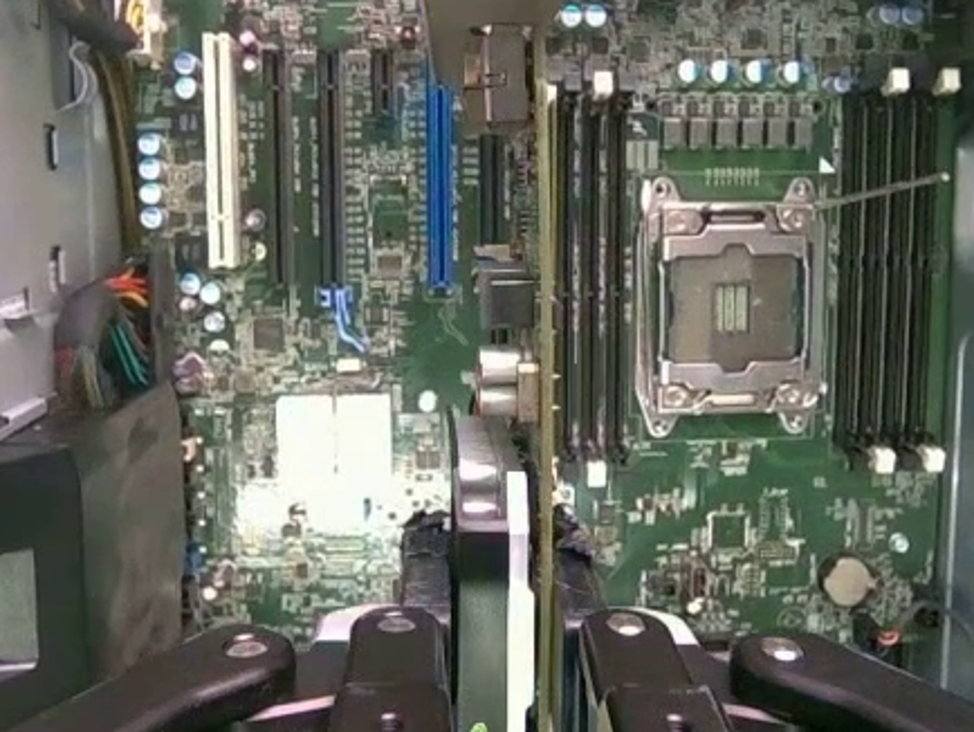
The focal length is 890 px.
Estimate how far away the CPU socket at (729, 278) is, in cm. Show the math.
Physical size ≈ 8.3 cm
Edge pixels: (729, 203), (729, 412)
Apparent size = 412 - 203 = 209 px
Distance = focal length * physical size / apparent size = 890 * 8.3 / 209 = 35.3 cm
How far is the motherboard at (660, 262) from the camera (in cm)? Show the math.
Physical size ≈ 30.4 cm
Edge pixels: (175, 264), (944, 261)
Apparent size = sqrt((944 - 175)^2 + (264 - 261)^2) = 769 px
Distance = focal length * physical size / apparent size = 890 * 30.4 / 769 = 35.2 cm
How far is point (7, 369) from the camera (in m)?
0.245
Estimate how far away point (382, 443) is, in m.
0.345
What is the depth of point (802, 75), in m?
0.345
